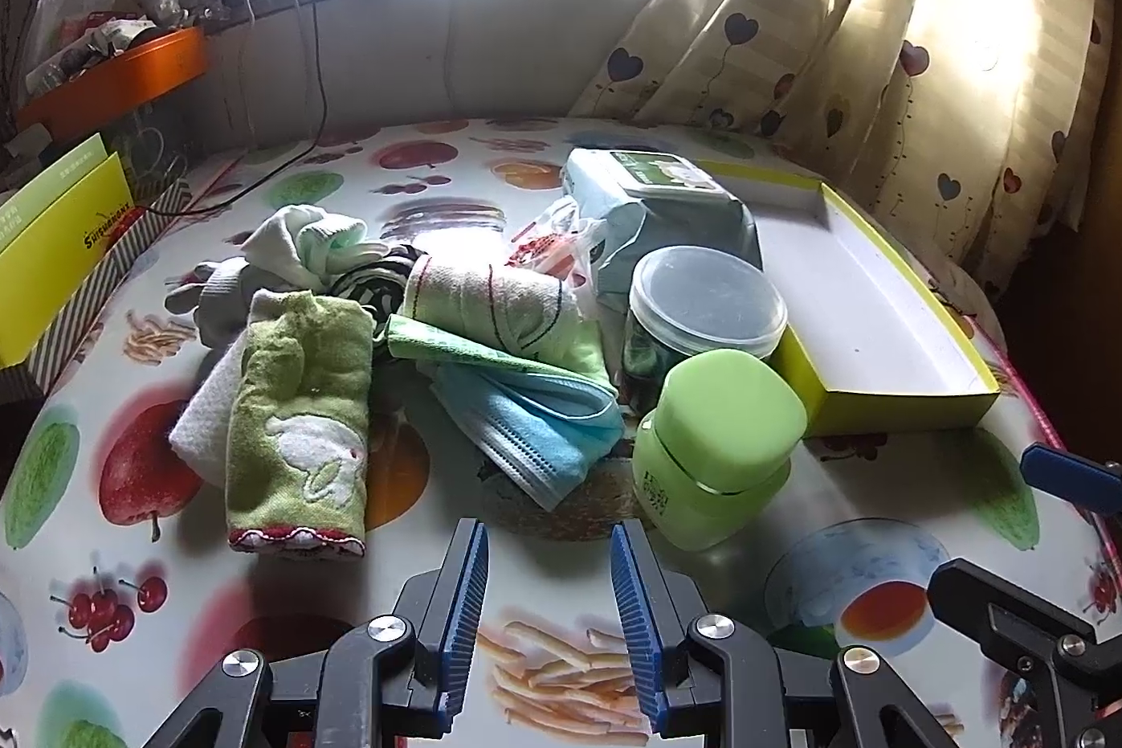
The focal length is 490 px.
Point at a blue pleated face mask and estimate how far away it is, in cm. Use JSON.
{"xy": [545, 430], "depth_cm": 19.1}
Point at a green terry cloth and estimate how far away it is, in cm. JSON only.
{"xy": [299, 415], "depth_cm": 17.3}
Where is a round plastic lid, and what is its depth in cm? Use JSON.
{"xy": [701, 299], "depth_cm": 19.5}
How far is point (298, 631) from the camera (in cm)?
15.4
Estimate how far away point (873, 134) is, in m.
0.610
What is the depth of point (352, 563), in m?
0.175
